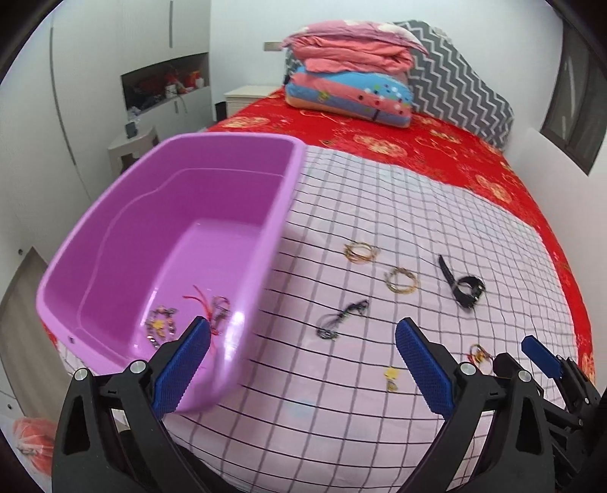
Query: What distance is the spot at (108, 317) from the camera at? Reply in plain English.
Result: Roughly 232 mm from the viewpoint.
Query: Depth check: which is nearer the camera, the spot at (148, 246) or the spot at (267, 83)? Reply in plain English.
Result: The spot at (148, 246), I think.
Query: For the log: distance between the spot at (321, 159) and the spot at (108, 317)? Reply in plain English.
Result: Estimated: 658 mm.
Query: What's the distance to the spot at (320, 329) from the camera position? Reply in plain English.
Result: I'd estimate 334 mm.
